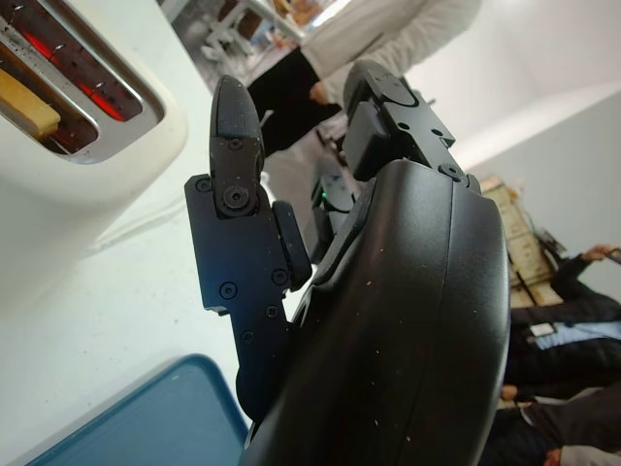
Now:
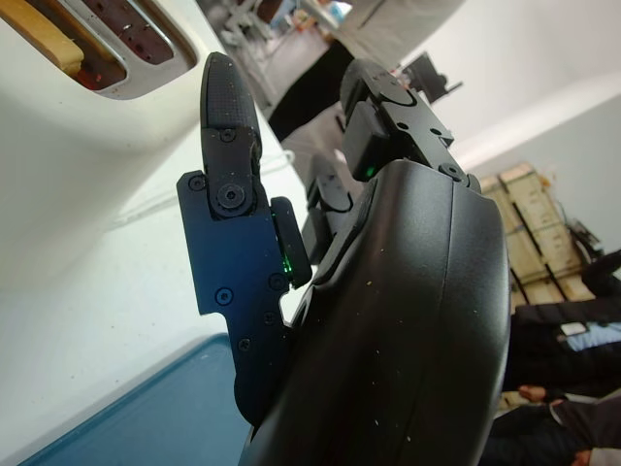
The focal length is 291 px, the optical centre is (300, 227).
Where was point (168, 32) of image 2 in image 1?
[137, 87]
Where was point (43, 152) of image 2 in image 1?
[22, 211]
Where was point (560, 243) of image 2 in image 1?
[529, 251]
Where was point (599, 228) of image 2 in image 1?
[565, 237]
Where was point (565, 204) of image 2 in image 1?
[532, 214]
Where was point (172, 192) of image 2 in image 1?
[146, 218]
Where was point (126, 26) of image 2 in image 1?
[99, 84]
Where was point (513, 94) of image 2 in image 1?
[483, 111]
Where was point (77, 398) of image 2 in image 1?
[50, 421]
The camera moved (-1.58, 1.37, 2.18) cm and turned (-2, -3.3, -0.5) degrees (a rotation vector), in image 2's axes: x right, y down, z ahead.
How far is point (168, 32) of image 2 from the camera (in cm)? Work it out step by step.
Match in image 1: (137, 87)
Lens distortion: small
Corrected for the turn = (137, 87) rotated by (2, 3.3, 0.5) degrees = (157, 77)
Disparity in y = 77 − 32 = 45 px
Pixels from centre = 77 − 227 = -150 px
Depth = (focal length × move down − pixels from centre × move ahead) ÷ disparity = (291 × 1.37 − (-150) × 2.18) ÷ 45 = (398.67 − (-327)) ÷ 45 = 725.67 ÷ 45 = 16.1 cm
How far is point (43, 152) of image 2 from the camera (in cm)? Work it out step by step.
Match in image 1: (22, 211)
Lens distortion: small
Corrected for the turn = (22, 211) rotated by (2, 3.3, 0.5) degrees = (52, 200)
Disparity in y = 200 − 152 = 48 px
Pixels from centre = 200 − 227 = -27 px
Depth = (focal length × move down − pixels from centre × move ahead) ÷ disparity = (291 × 1.37 − (-27) × 2.18) ÷ 48 = (398.67 − (-58.86)) ÷ 48 = 457.53 ÷ 48 = 9.5 cm
